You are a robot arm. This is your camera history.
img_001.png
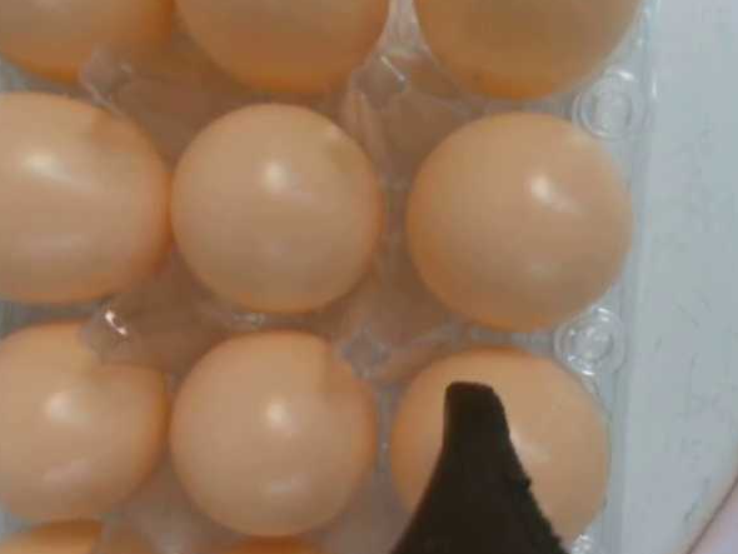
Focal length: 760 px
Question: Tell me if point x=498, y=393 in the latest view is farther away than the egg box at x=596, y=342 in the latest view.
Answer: no

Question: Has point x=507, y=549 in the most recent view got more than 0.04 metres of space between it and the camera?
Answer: yes

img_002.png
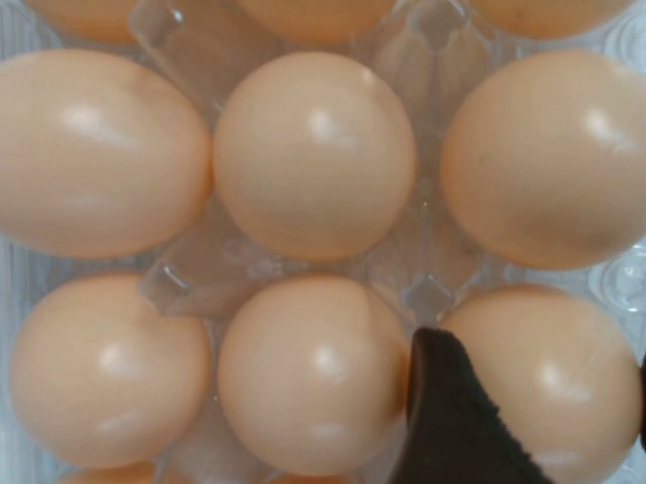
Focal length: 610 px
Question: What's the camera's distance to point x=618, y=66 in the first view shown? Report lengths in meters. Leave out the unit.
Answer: 0.191

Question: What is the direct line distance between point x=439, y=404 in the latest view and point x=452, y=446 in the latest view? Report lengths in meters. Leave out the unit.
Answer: 0.012

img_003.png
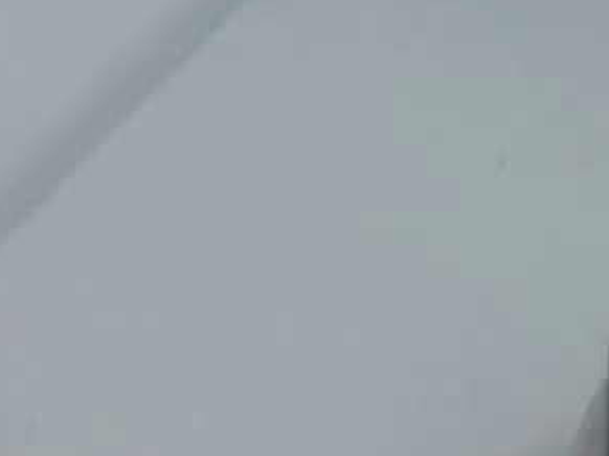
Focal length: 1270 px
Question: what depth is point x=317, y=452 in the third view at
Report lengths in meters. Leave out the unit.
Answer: 0.385

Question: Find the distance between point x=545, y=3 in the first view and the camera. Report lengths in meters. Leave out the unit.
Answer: 0.144

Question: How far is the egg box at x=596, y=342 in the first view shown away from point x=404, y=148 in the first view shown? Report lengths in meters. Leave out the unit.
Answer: 0.070

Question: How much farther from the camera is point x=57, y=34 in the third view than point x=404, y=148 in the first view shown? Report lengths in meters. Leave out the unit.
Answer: 0.334

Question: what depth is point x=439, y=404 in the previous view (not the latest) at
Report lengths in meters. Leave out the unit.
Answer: 0.084

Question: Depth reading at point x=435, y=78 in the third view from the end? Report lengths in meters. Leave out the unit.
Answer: 0.180

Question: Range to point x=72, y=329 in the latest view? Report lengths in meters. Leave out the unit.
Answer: 0.473

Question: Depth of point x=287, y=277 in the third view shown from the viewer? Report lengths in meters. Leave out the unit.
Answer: 0.434

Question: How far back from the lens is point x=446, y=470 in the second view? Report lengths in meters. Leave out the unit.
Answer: 0.067

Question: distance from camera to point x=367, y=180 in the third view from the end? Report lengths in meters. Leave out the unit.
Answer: 0.169

